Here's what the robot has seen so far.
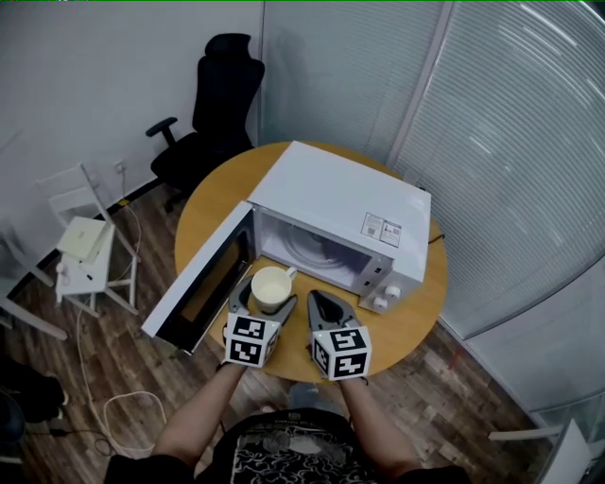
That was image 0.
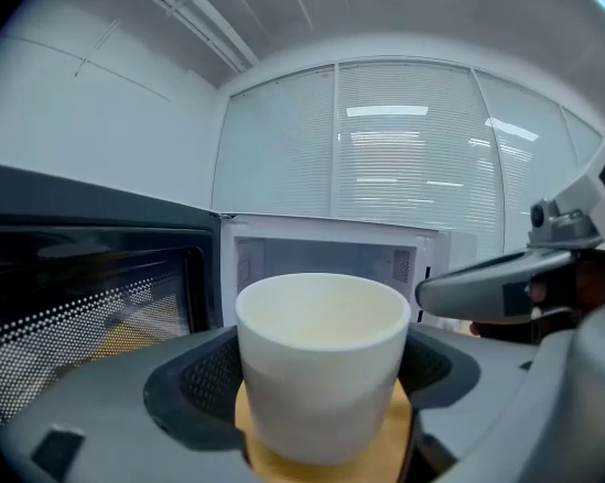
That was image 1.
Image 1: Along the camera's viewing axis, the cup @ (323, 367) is 0.051 m out.
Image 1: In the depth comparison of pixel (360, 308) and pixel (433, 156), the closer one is pixel (360, 308).
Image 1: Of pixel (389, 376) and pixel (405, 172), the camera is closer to pixel (389, 376).
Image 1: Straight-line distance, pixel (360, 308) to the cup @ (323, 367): 0.067 m.
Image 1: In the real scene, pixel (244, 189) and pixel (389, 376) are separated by 1.498 m, point to point.
